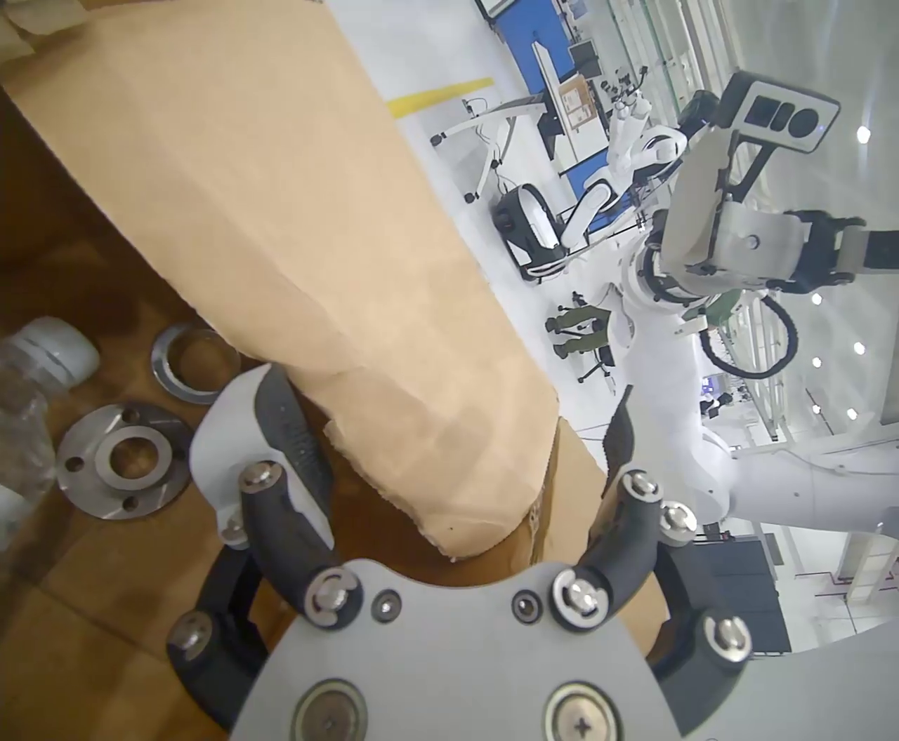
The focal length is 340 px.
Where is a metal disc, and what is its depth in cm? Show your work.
Pixel: (176, 441)
Edges: (120, 519), (127, 403)
Apparent size = sqrt((127 - 120)**2 + (519 - 403)**2) = 116 px
Physical size ~ 5.6 cm
Depth = focal length * physical size / apparent size = 340 * 5.6 / 116 = 16.4 cm
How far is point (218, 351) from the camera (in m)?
0.199
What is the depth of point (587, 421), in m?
3.342
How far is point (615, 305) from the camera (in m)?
0.347
